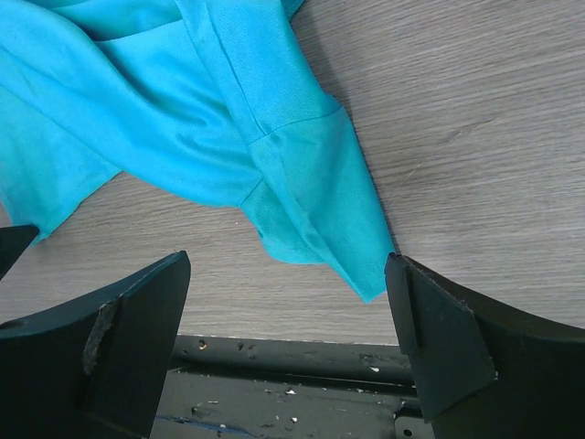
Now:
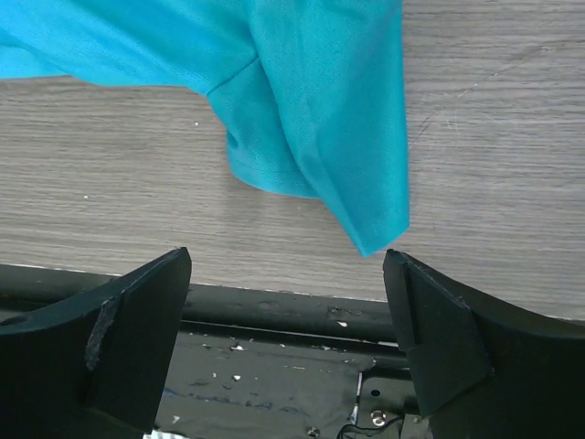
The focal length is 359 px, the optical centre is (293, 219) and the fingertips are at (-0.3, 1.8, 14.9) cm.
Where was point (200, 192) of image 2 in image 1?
[246, 269]
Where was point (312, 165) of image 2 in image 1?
[313, 240]
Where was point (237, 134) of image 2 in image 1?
[260, 227]
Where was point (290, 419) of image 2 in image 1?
out of view
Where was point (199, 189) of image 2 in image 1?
[245, 267]
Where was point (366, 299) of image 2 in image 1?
[382, 344]
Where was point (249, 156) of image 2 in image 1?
[272, 240]
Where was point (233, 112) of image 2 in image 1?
[256, 214]
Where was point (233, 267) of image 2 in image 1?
[276, 323]
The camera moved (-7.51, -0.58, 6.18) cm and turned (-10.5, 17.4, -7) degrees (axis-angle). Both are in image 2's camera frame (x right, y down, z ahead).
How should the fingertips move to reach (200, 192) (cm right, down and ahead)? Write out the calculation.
Same point in image 1: (246, 269)
Lens distortion: small
With the camera's turn undone = (246, 269) rotated by (10.5, -17.4, 7) degrees = (125, 190)
Shift in x = 125 - 200 = -75 px
Pixels from centre = 125 - 293 = -168 px
Depth = (focal length × move right - pixels from centre × move ahead) / shift = (359 × (-7.51) - (-168) × 6.18) / (-75) = (-2696.09 - (-1038.24)) / (-75) = -1657.85 / (-75) = 22.1 cm
Right of the camera = (x - centre x) × depth / focal length = (200 - 293) × 22.1 / 359 = -5.7 cm
Down from the camera = (y - centre y) × depth / focal length = (192 - 219) × 22.1 / 359 = -1.7 cm
Offset = (right, down, depth) - fingertips = (-5.7, -1.7, 22.1) - (-0.3, 1.8, 14.9) = (-5.4, -3.5, 7.2) cm
Is that point where the fingertips would close? no
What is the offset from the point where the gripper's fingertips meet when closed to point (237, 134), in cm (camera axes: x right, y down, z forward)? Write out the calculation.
Same point in image 1: (260, 227)
Lens distortion: small
With the camera's turn undone = (260, 227) rotated by (10.5, -17.4, 7) degrees = (145, 147)
Shift in x = 145 - 237 = -92 px
Pixels from centre = 145 - 293 = -148 px
Depth = (focal length × move right - pixels from centre × move ahead) / shift = (359 × (-7.51) - (-148) × 6.18) / (-92) = (-2696.09 - (-914.64)) / (-92) = -1781.45 / (-92) = 19.4 cm
Right of the camera = (x - centre x) × depth / focal length = (237 - 293) × 19.4 / 359 = -3.0 cm
Down from the camera = (y - centre y) × depth / focal length = (134 - 219) × 19.4 / 359 = -4.6 cm
Offset = (right, down, depth) - fingertips = (-3.0, -4.6, 19.4) - (-0.3, 1.8, 14.9) = (-2.7, -6.4, 4.5) cm
Is that point where the fingertips would close? no
